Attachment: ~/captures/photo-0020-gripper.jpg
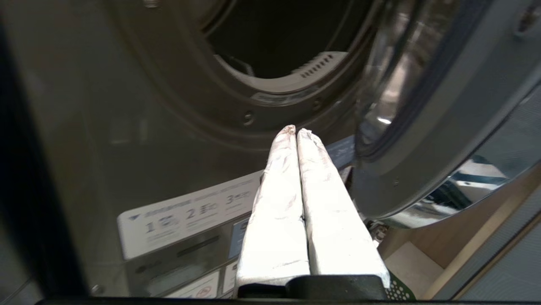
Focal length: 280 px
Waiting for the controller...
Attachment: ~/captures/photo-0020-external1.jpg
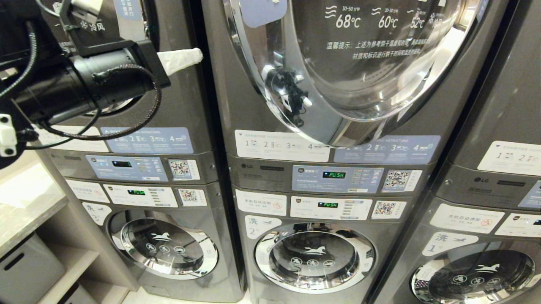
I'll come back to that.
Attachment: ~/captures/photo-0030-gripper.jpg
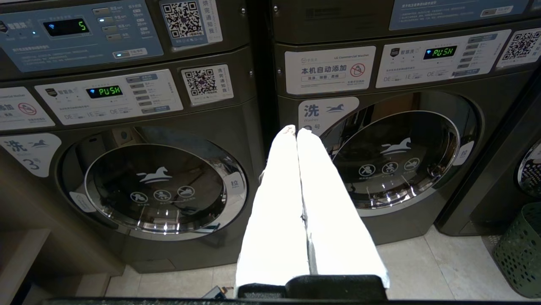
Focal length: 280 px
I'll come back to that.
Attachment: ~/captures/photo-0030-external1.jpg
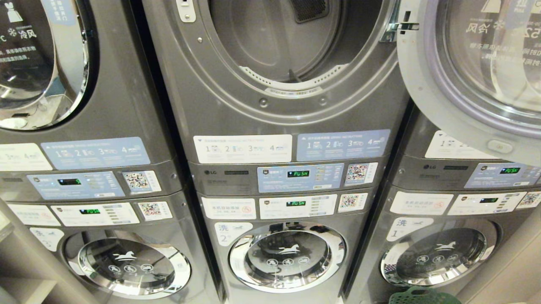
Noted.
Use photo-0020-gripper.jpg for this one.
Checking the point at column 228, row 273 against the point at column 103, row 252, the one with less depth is the point at column 103, row 252.
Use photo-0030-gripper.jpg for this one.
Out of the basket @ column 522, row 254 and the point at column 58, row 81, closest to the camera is the point at column 58, row 81.
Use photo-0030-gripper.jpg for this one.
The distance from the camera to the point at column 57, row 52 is 51.9 centimetres.
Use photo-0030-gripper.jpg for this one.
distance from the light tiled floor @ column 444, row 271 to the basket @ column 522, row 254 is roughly 27.1 centimetres
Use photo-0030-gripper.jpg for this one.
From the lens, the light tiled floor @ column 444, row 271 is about 116.3 centimetres away.
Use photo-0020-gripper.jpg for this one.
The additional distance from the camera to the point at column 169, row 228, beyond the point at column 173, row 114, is 8.7 centimetres.
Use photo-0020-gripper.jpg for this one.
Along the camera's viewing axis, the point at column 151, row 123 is 31.3 centimetres out.
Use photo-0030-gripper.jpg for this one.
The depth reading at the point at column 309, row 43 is 56.6 centimetres.
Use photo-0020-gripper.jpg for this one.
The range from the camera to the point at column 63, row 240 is 33.5 centimetres.
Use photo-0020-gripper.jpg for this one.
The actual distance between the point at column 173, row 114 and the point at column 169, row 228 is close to 18.3 centimetres.
